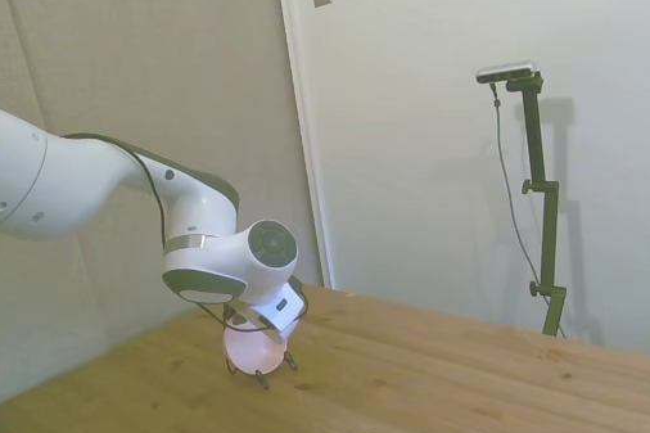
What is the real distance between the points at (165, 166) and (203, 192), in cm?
6.5
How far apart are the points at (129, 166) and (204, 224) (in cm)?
12.7
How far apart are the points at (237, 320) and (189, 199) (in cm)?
30.7
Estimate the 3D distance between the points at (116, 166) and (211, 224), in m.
0.151
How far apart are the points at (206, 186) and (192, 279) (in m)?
0.133
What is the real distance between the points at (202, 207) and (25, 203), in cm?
24.3
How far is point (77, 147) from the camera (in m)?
0.529
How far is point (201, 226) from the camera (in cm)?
67.4
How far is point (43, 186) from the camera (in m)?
0.473
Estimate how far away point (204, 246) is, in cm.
65.9
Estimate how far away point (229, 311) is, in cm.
90.6
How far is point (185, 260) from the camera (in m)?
0.650
